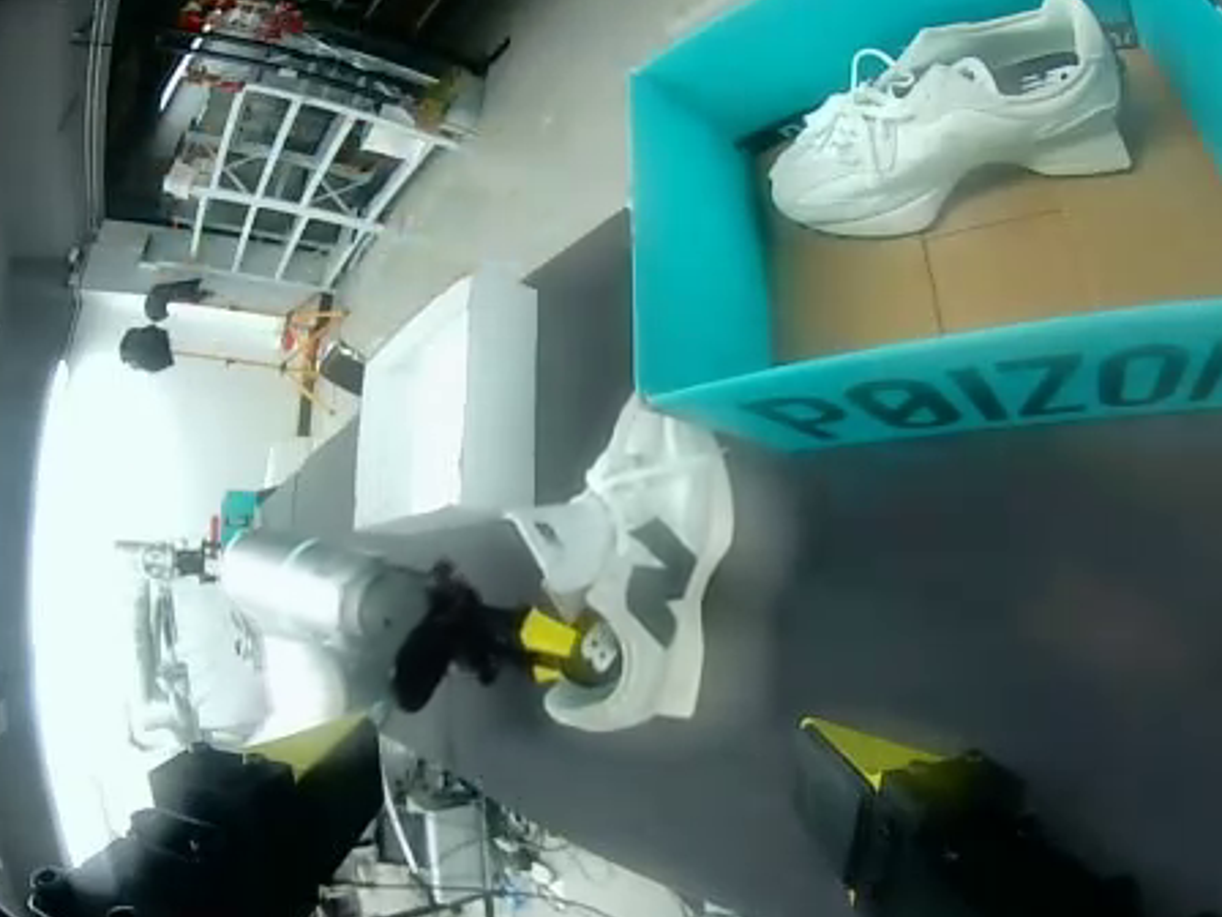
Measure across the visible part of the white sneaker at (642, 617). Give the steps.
Actual span ≈ 22.9 cm
Endpoints: (610, 443), (661, 714)
Span in the image = √((661 − 610)² + (714 − 443)²) = 276 px
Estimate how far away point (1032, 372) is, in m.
0.200
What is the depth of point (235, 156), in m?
2.915
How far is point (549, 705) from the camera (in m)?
0.437
